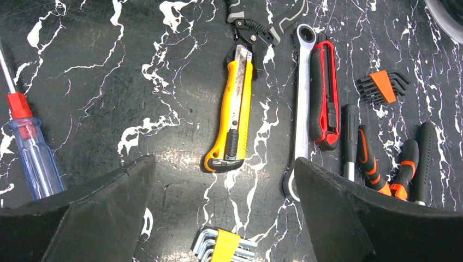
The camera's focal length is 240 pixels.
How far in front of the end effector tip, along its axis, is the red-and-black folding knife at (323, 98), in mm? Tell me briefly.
Approximately 135 millimeters.
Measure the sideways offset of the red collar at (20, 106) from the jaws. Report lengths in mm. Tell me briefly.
159 millimeters left or so.
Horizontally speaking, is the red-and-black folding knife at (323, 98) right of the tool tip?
Yes.
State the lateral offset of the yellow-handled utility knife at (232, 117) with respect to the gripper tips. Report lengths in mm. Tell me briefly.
7 millimeters right, approximately.
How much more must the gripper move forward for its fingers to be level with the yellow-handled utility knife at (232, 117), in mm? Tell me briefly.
Estimated 85 millimeters.
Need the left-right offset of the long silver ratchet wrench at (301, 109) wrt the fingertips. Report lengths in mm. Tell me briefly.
About 93 millimeters right.
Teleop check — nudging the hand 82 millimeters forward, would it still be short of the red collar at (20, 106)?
No.
